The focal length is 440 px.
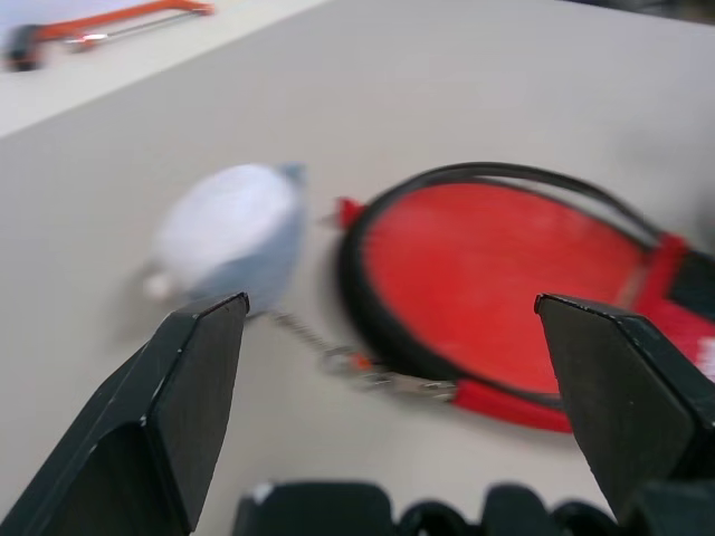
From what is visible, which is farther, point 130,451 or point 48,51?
point 48,51

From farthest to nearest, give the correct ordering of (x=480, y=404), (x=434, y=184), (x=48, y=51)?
(x=48, y=51)
(x=434, y=184)
(x=480, y=404)

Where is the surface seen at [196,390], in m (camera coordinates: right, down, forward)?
(-0.026, 0.019, 0.070)

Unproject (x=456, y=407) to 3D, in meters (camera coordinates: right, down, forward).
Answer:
(0.043, 0.061, 0.195)

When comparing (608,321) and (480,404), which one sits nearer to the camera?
(608,321)

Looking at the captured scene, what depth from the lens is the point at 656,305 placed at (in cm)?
22.5

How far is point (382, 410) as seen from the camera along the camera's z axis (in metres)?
0.194

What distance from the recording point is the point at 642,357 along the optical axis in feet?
0.221

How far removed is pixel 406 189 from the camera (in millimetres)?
286

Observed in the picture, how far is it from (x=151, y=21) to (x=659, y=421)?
695 millimetres

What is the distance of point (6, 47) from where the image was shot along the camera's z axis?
49.3 cm

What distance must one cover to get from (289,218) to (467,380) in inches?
4.28

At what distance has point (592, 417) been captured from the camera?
8.0cm

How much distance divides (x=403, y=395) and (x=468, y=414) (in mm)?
29

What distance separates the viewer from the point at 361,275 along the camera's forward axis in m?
0.237

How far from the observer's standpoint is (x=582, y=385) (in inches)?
3.31

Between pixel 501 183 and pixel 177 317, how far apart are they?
0.259 meters

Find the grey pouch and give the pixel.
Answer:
(229, 231)
